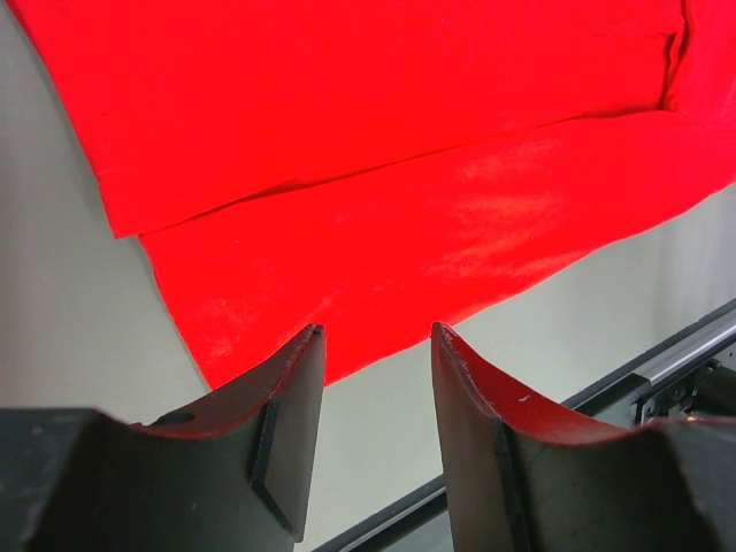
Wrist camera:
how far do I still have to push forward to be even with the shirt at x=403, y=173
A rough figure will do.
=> roughly 13 cm
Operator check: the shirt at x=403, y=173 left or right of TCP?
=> right
